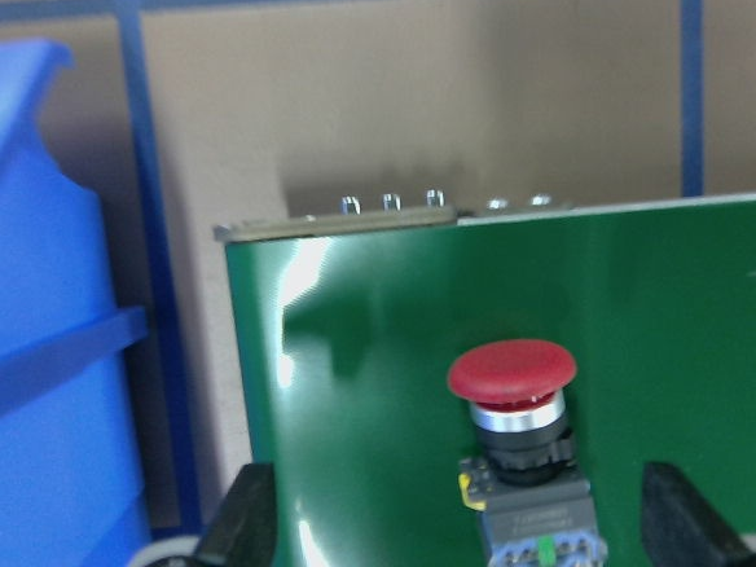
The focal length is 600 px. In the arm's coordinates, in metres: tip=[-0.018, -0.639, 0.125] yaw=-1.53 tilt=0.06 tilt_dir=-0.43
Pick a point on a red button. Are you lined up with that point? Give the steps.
Red button: pixel (519, 372)
Spot straight below the gripper: (450, 415)
Offset right in the image ≈ 0.023 m
Offset up in the image ≈ 0.017 m
Image right, in the arm's axes = (cos(yaw), sin(yaw)) = (cos(-1.53), sin(-1.53)) = (0.041, -0.999)
Image up, in the arm's axes = (-sin(yaw), cos(yaw)) = (0.999, 0.041)
Move = offset right × image right + offset up × image up = 0.023 × (0.041, -0.999) + 0.017 × (0.999, 0.041) = (0.018, -0.022) m
Target = tip + move = (-0.018, -0.639) + (0.018, -0.022) = (0.000, -0.661) m
Length of the move = √(0.018² + (-0.022)²) = 0.028 m
Lined up (within 0.02 m)? 0.028 ≥ 0.02, so no
